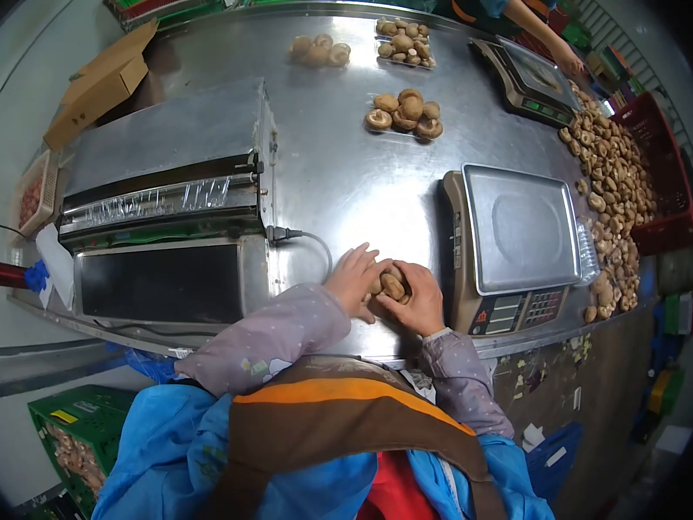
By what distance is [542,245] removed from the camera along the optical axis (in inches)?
17.66

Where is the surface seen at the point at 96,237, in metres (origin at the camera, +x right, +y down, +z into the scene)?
(-0.484, -0.041, 0.345)

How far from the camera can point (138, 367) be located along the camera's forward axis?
2.768ft

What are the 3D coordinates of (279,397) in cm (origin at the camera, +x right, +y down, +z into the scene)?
(-5.7, 12.2, 20.8)

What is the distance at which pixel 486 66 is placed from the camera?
0.620m

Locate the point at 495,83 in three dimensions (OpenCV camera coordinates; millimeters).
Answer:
(492, -560, 615)

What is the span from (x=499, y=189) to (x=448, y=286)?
22.2cm

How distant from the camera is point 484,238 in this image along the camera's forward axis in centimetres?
43.6

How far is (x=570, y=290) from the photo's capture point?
0.552 m

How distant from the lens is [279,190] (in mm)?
527

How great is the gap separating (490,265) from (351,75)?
56.2cm

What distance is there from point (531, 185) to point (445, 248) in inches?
9.87

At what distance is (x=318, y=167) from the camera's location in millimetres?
535

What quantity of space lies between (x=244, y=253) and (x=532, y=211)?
1.856 feet

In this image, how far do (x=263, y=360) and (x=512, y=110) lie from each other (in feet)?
2.986

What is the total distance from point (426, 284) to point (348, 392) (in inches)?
10.18

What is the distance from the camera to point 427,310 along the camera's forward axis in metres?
0.413

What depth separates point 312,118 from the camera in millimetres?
547
